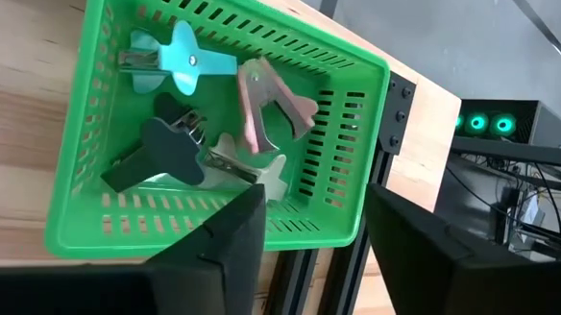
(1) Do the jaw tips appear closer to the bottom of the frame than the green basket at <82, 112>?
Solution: Yes
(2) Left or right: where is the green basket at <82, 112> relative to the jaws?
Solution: Left
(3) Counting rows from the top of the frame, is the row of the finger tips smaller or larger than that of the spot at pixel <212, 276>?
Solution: Smaller
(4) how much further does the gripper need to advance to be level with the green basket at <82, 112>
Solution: 7 millimeters
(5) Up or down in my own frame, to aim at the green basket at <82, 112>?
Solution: Up
